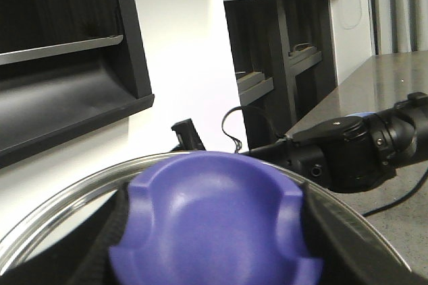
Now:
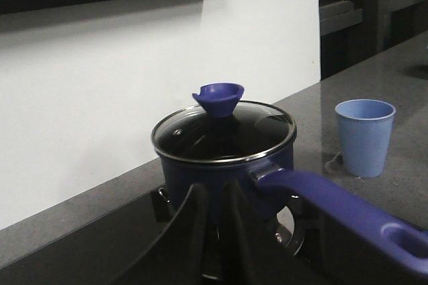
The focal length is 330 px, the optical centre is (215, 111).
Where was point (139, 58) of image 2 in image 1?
hidden
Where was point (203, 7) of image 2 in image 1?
[129, 127]
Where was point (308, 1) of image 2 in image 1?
[229, 95]
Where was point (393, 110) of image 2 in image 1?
hidden
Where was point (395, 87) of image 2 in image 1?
hidden
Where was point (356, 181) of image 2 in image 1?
out of view
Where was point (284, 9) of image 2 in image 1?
[209, 108]
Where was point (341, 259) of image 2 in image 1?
out of view
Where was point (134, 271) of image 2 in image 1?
on the gripper
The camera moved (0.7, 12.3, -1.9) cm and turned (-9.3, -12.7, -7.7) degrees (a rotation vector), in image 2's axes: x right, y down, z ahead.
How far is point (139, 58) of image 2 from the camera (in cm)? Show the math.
Match in image 1: hidden, so can't triangulate
Depth ≈ 60.4 cm
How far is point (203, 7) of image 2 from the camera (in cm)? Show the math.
Match in image 1: (129, 127)
Lens distortion: small
Corrected for the turn = (129, 127) rotated by (9.3, 12.7, 7.7) degrees = (206, 67)
Shift in y = 67 - 7 = 60 px
Pixels from centre = 67 - 111 = -44 px
Depth = (focal length * move down - pixels from centre * move ahead) / shift = (330 * 12.3 - (-44) * (-1.9)) / 60 = (4059 - 83.6) / 60 = 3975.4 / 60 = 66.3 cm
